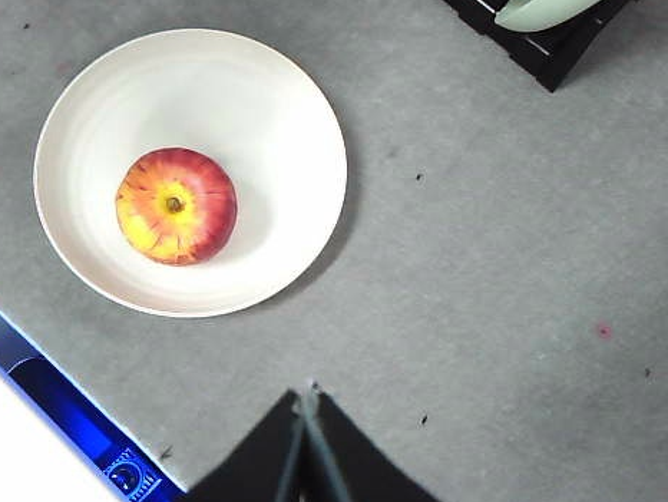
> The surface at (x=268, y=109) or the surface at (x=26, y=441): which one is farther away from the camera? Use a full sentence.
Ranking the surface at (x=268, y=109) and the surface at (x=26, y=441) by depth, the farther comes out as the surface at (x=268, y=109).
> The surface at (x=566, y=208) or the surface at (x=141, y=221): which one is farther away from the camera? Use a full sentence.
Ranking the surface at (x=566, y=208) and the surface at (x=141, y=221) by depth, the farther comes out as the surface at (x=566, y=208).
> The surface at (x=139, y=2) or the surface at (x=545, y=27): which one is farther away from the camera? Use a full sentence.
Ranking the surface at (x=139, y=2) and the surface at (x=545, y=27) by depth, the farther comes out as the surface at (x=139, y=2).
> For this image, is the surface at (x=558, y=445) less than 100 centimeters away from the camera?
Yes
